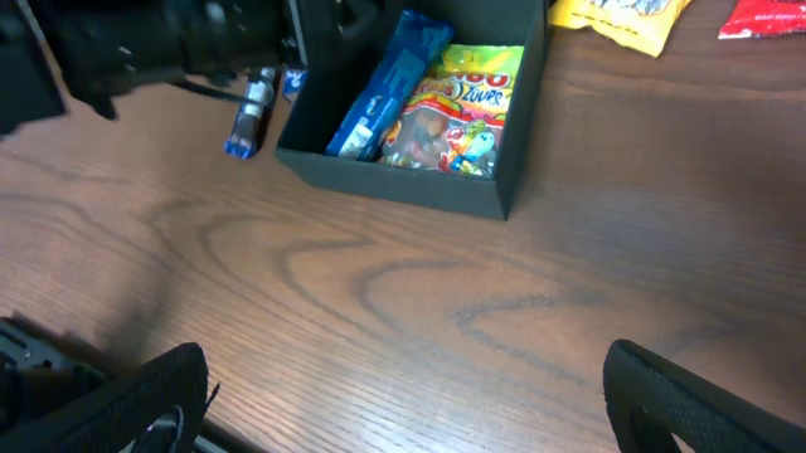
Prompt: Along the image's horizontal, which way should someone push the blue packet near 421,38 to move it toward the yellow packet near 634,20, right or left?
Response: right

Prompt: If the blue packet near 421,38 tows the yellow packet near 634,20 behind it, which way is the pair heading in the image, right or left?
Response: left

